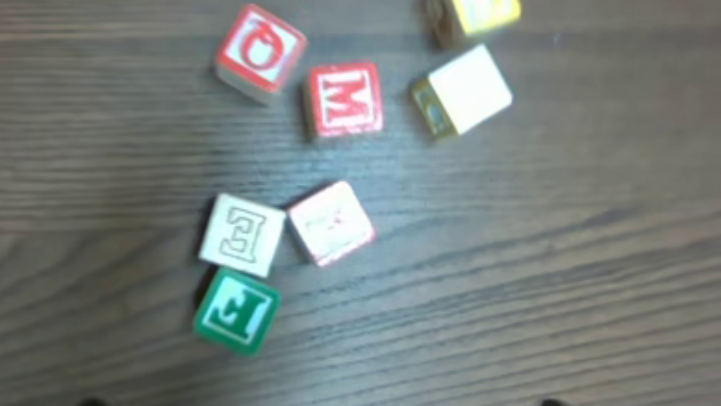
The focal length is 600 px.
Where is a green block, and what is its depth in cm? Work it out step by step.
Location: (234, 314)
Edges: (204, 296), (270, 327)
Size in the image = √((270 - 204)² + (327 - 296)²) = 73 px
Physical size ≈ 3.1 cm
Depth = focal length · physical size / size in the image = 600 · 3.1 / 73 = 25.5 cm
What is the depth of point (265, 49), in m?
0.258
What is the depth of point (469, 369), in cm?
30.1
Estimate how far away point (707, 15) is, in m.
0.318
